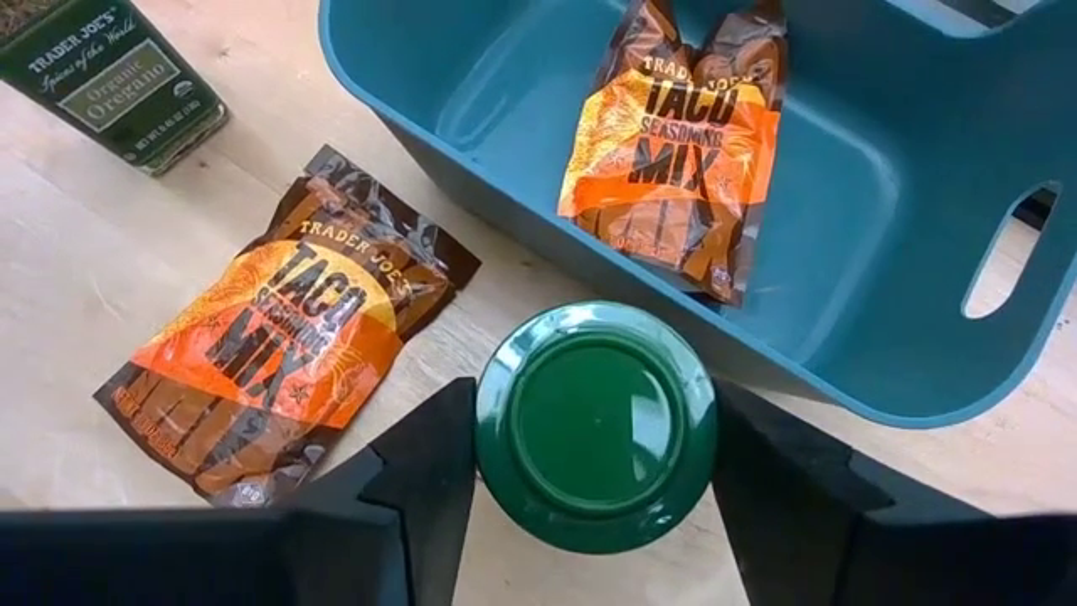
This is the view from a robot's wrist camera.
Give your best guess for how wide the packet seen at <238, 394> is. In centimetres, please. The span of the packet seen at <238, 394> from edge to edge is 7.1cm.
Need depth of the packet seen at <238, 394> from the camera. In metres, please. The packet seen at <238, 394> is at a depth of 0.186m.
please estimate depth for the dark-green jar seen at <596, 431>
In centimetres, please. In camera coordinates, the dark-green jar seen at <596, 431> has a depth of 9.2cm.
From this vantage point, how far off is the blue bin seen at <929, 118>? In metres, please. From the lens, the blue bin seen at <929, 118> is about 0.198m away.
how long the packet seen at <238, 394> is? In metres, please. The physical length of the packet seen at <238, 394> comes to roughly 0.122m.
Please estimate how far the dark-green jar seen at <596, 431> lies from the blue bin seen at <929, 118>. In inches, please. The 3D distance between the dark-green jar seen at <596, 431> and the blue bin seen at <929, 118> comes to 7.6in.
